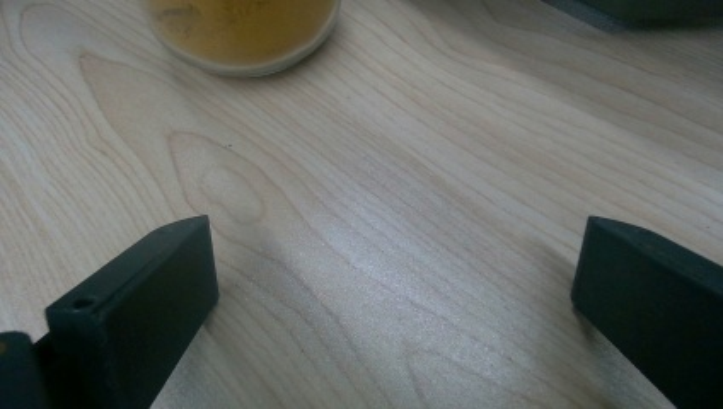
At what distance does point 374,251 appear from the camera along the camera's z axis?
9.1cm

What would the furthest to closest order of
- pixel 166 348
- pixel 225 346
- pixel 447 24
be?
pixel 447 24, pixel 225 346, pixel 166 348

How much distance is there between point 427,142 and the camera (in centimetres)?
10.6

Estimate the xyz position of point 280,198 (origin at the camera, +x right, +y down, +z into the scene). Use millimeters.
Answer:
(-21, -2, 99)

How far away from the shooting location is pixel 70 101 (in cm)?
11.6

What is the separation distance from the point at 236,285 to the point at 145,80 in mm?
78

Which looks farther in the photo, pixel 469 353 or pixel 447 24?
pixel 447 24

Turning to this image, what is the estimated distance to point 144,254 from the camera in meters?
0.06

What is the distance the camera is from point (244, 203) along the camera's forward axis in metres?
0.10

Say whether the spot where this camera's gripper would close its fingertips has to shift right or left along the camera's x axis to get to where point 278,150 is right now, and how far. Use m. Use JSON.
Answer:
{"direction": "left", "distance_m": 0.032}

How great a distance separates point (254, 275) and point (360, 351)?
0.03 meters

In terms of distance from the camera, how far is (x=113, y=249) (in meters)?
0.09

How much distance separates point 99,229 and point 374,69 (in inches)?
3.60

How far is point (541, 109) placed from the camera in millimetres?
112

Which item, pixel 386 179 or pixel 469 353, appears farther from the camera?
pixel 386 179

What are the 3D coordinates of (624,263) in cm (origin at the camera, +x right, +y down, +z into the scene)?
(4.8, 1.1, 6.6)

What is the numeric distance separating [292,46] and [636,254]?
0.10 metres

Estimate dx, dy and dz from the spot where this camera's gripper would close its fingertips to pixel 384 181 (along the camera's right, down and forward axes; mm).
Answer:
(-2, -13, -12)

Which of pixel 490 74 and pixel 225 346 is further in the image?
pixel 490 74

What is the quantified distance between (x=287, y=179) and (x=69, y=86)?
83 mm

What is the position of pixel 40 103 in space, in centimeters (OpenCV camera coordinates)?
(-10.1, -3.2, 11.6)

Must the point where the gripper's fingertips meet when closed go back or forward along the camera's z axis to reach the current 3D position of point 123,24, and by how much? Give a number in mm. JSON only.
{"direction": "forward", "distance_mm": 20}

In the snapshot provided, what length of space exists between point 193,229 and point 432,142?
68 millimetres

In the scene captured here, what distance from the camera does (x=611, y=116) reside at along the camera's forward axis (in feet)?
0.36

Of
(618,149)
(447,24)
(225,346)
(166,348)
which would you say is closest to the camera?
(166,348)

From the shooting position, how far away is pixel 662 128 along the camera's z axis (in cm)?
10.8

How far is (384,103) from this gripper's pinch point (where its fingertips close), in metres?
0.04
